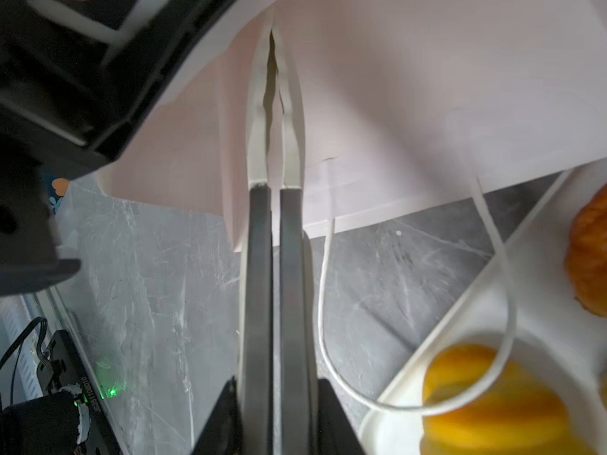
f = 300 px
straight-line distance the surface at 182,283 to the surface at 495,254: 25.0 cm
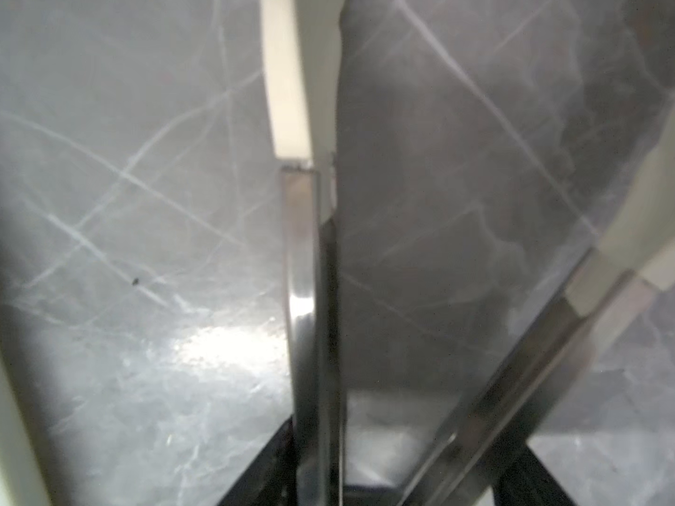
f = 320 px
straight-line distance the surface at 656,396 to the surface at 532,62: 9.9 cm
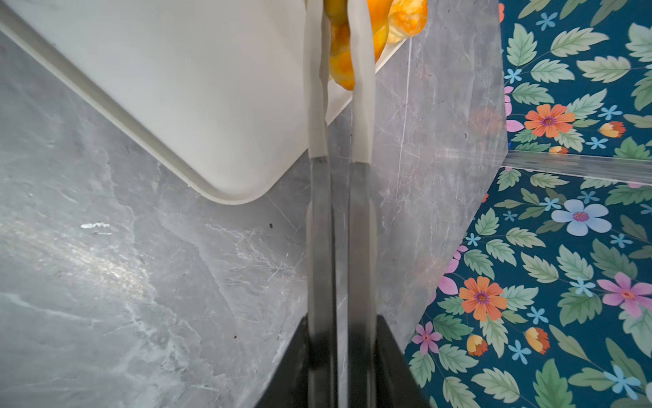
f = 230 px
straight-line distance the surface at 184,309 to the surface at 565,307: 59.8 cm
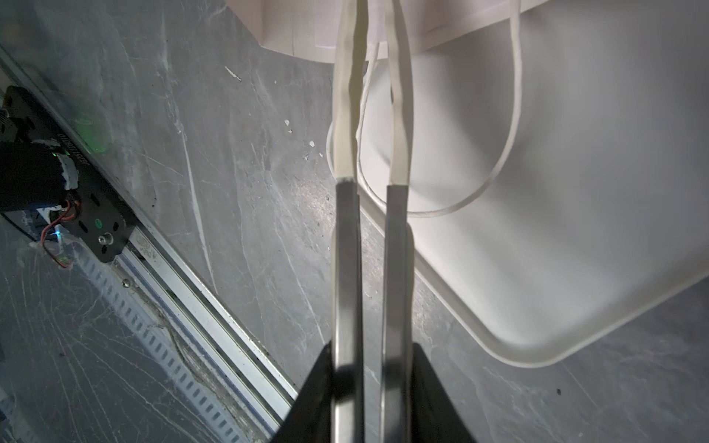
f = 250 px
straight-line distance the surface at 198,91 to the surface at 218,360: 25.7 cm
